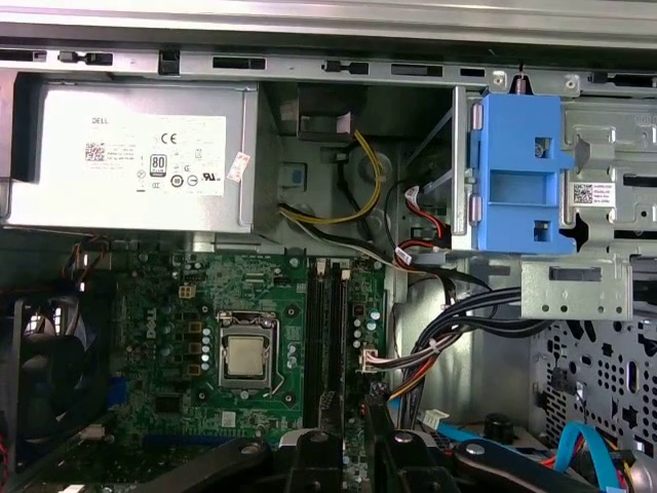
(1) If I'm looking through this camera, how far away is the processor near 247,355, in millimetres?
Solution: 348 mm
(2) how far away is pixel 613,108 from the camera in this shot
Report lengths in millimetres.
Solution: 217 mm
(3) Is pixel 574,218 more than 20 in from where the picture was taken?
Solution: nope
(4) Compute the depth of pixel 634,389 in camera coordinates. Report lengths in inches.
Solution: 10.4 in
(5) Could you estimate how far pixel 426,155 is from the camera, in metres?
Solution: 0.308 m
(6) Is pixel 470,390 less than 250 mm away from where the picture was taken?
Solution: nope
